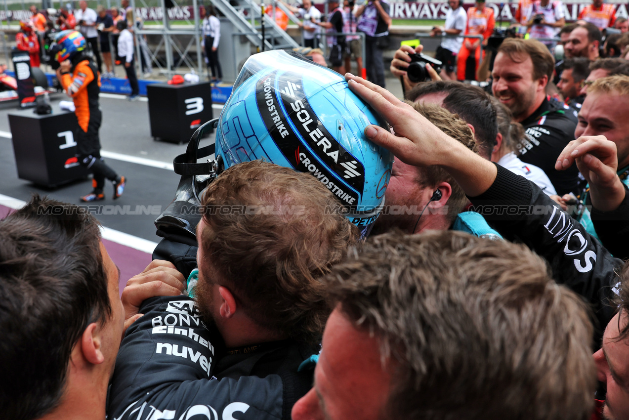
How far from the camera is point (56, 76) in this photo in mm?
15672

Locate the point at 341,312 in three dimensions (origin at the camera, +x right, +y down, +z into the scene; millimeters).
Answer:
(44, 164, 768)

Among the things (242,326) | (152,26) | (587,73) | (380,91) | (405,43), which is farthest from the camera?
(152,26)

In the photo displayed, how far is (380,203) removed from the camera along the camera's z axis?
1644 mm

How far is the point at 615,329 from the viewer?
3.83 feet

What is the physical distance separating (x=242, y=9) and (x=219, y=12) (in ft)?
5.07

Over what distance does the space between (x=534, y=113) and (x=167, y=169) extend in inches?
223

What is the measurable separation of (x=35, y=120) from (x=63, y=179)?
3.04ft

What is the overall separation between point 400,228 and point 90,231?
1233 millimetres

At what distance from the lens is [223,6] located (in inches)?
568

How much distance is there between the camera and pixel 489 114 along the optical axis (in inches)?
109

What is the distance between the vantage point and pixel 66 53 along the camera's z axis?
6.56 meters

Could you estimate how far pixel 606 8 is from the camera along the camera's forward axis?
12.1 metres

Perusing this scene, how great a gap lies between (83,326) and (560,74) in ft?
25.7

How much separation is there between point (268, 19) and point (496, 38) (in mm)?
10179

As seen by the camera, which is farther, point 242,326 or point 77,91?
point 77,91

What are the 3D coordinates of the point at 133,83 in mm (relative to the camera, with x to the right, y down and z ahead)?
(-5248, -3664, 13906)

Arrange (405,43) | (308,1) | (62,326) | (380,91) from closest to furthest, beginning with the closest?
(62,326) → (380,91) → (405,43) → (308,1)

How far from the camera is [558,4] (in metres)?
12.0

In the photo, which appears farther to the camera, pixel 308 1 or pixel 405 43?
pixel 308 1

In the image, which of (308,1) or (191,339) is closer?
(191,339)

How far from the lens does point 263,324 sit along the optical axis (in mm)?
1267

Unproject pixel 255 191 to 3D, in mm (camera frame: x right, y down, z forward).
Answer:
(-151, -48, 1229)
